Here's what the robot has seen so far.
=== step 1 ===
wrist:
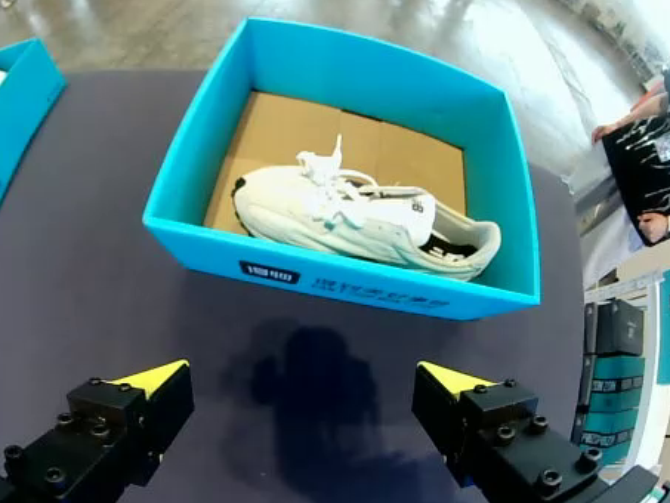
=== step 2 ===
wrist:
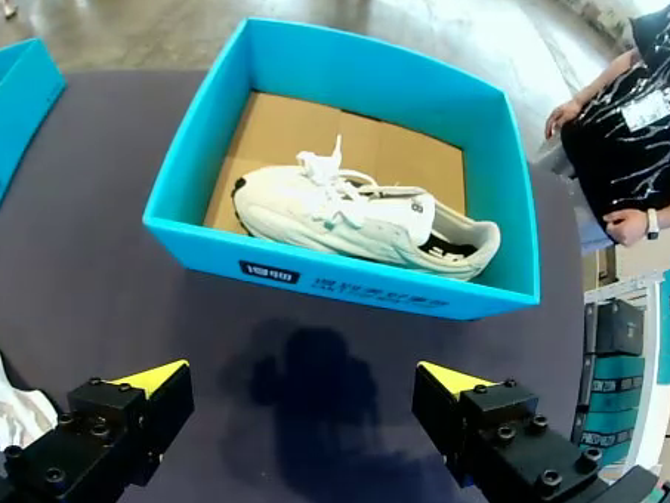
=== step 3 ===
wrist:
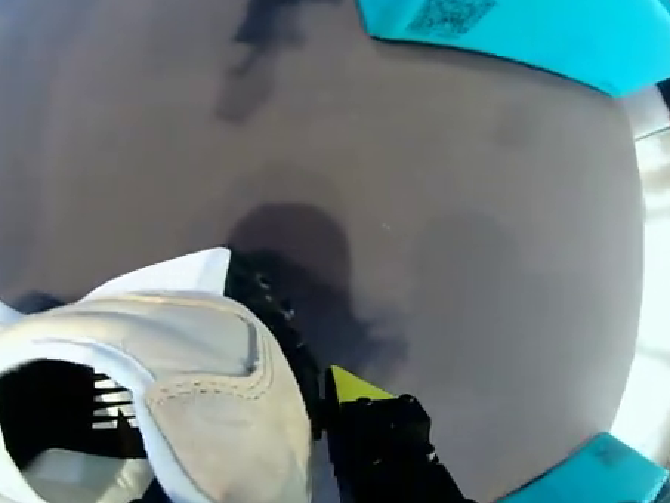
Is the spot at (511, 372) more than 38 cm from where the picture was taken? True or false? false
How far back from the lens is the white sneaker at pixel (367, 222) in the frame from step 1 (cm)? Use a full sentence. Along the camera's viewing axis, the white sneaker at pixel (367, 222) in the frame from step 1 is 28.6 cm out.
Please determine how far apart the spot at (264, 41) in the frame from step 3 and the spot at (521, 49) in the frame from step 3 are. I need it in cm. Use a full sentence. The direct distance between the spot at (264, 41) in the frame from step 3 and the spot at (521, 49) in the frame from step 3 works out to 18.0 cm.
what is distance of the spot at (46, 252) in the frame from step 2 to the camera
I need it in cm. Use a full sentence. Along the camera's viewing axis, the spot at (46, 252) in the frame from step 2 is 29.9 cm out.
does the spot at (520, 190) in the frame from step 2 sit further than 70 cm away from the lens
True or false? false
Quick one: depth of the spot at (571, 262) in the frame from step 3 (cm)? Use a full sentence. Relative to the camera, the spot at (571, 262) in the frame from step 3 sits at a depth of 20.1 cm.
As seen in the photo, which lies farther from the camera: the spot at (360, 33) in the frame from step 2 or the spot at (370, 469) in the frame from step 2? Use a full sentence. Between the spot at (360, 33) in the frame from step 2 and the spot at (370, 469) in the frame from step 2, the greater distance from the camera belongs to the spot at (360, 33) in the frame from step 2.
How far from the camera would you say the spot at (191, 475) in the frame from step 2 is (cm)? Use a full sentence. The spot at (191, 475) in the frame from step 2 is at a depth of 26.7 cm.
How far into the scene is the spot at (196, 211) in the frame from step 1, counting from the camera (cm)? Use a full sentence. By my estimate, the spot at (196, 211) in the frame from step 1 is 31.9 cm from the camera.
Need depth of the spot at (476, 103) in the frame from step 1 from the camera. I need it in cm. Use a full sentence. Seen from the camera, the spot at (476, 103) in the frame from step 1 lies at a depth of 38.1 cm.
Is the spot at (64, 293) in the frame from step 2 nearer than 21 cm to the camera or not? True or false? false
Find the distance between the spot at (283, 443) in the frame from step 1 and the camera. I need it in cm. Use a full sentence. The spot at (283, 443) in the frame from step 1 has a depth from the camera of 30.4 cm.
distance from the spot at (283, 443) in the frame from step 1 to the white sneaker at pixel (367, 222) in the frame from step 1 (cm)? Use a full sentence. The vector from the spot at (283, 443) in the frame from step 1 to the white sneaker at pixel (367, 222) in the frame from step 1 has a length of 26.0 cm.
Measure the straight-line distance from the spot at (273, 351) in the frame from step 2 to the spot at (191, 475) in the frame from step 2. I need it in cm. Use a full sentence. The straight-line distance between the spot at (273, 351) in the frame from step 2 and the spot at (191, 475) in the frame from step 2 is 19.0 cm.
